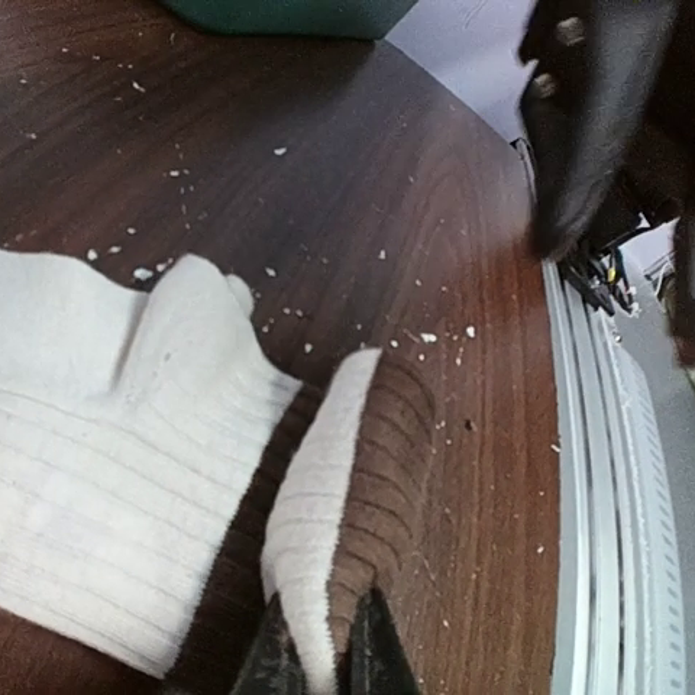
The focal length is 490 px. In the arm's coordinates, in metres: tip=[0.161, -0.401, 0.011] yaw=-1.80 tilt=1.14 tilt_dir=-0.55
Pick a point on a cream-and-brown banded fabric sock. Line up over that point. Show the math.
Cream-and-brown banded fabric sock: pixel (345, 514)
Where the gripper would land: (326, 610)
Error right in the image ≈ -0.008 m, ignoring height (the point only appears right of the landing spot because of the viewpoint)
Error up in the image ≈ 0.016 m
Image right, in the arm's axes = (cos(yaw), sin(yaw)) = (cos(-1.80), sin(-1.80)) = (-0.227, -0.974)
Image up, in the arm's axes = (-sin(yaw), cos(yaw)) = (0.974, -0.227)
Move = error right × image right + error up × image up = -0.008 × (-0.227, -0.974) + 0.016 × (0.974, -0.227) = (0.017, 0.004) m
New position = tip + move = (0.161, -0.401) + (0.017, 0.004) = (0.178, -0.397) m
Distance to move = √(0.017² + 0.004²) = 0.017 m
Lined up already (within 0.02 m)? 0.017 < 0.02, so yes
